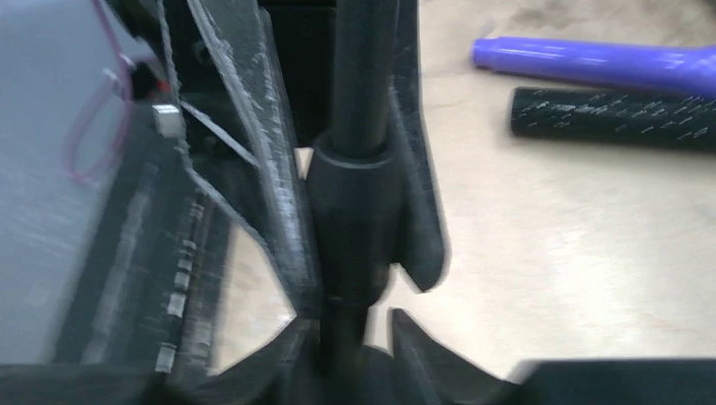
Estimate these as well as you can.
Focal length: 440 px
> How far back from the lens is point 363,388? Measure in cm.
11.6 cm
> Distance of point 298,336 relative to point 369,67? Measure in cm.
6.6 cm
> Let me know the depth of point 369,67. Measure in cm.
8.2 cm
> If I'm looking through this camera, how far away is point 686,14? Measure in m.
0.422 m
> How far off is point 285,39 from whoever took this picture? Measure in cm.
14.2 cm
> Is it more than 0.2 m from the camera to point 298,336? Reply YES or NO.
NO
